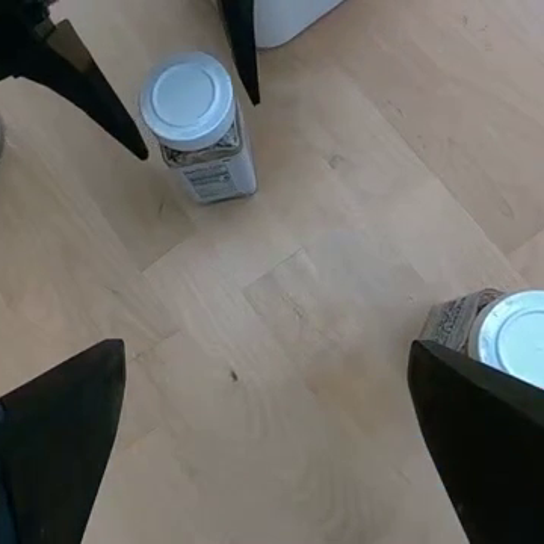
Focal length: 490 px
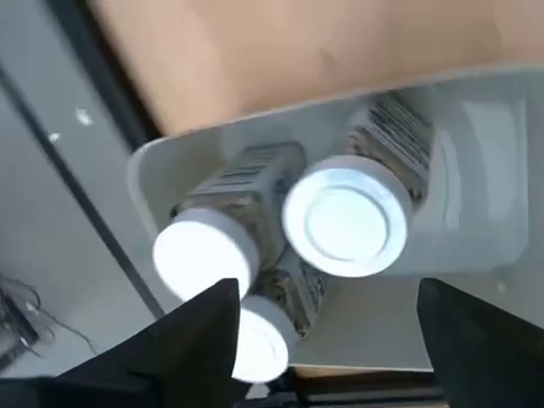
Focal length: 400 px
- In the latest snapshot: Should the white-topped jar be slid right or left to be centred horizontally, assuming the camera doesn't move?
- Left
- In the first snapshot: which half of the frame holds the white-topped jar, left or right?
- Left
